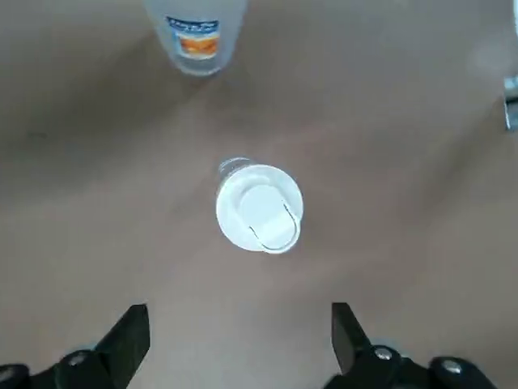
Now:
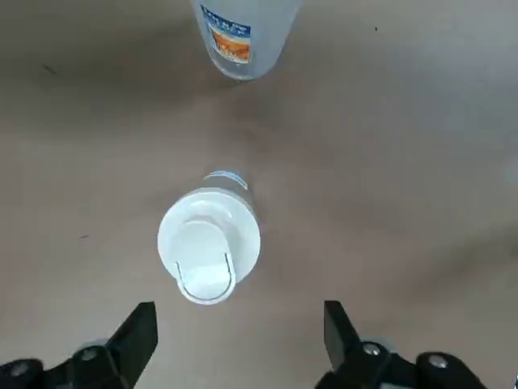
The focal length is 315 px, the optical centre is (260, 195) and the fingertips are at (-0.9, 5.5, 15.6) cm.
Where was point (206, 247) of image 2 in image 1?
[267, 205]
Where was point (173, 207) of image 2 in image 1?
[221, 192]
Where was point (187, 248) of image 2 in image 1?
[253, 212]
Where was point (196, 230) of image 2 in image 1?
[253, 195]
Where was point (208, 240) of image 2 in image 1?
[267, 198]
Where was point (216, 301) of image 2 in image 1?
[287, 247]
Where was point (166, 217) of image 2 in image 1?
[219, 202]
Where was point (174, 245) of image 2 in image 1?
[242, 214]
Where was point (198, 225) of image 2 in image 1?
[254, 191]
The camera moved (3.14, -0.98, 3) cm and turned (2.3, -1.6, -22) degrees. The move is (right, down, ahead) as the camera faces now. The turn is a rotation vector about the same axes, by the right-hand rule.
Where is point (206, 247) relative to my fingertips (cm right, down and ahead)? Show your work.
Same point in image 1: (267, 205)
Lens distortion: small
Corrected for the turn = (267, 205) rotated by (-2.3, 1.6, 22) degrees = (269, 221)
Shift in x = 269 - 206 = 63 px
Pixels from centre = 269 - 260 = 9 px
Depth = (focal length * move right - pixels from centre * move ahead) / shift = (315 * 3.14 - 9 * 3) / 63 = (989.1 - 27) / 63 = 962.1 / 63 = 15.3 cm
Right of the camera = (x - centre x) * depth / focal length = (206 - 260) * 15.3 / 315 = -2.6 cm
Down from the camera = (y - centre y) * depth / focal length = (247 - 195) * 15.3 / 315 = 2.5 cm
From the fingertips = (right, down, depth) - fingertips = (-2.6, 2.5, 15.3) - (-0.9, 5.5, 15.6) = (-1.7, -3.0, -0.3) cm
Between the fingers? no
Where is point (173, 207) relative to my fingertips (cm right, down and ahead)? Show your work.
Same point in image 1: (221, 192)
Lens distortion: small
Corrected for the turn = (221, 192) rotated by (-2.3, 1.6, 22) degrees = (231, 192)
Shift in x = 231 - 173 = 58 px
Pixels from centre = 231 - 260 = -29 px
Depth = (focal length * move right - pixels from centre * move ahead) / shift = (315 * 3.14 - (-29) * 3) / 58 = (989.1 - (-87)) / 58 = 1076.1 / 58 = 18.6 cm
Right of the camera = (x - centre x) * depth / focal length = (173 - 260) * 18.6 / 315 = -5.1 cm
Down from the camera = (y - centre y) * depth / focal length = (207 - 195) * 18.6 / 315 = 0.7 cm
From the fingertips = (right, down, depth) - fingertips = (-5.1, 0.7, 18.6) - (-0.9, 5.5, 15.6) = (-4.2, -4.8, 3.0) cm
Between the fingers? no
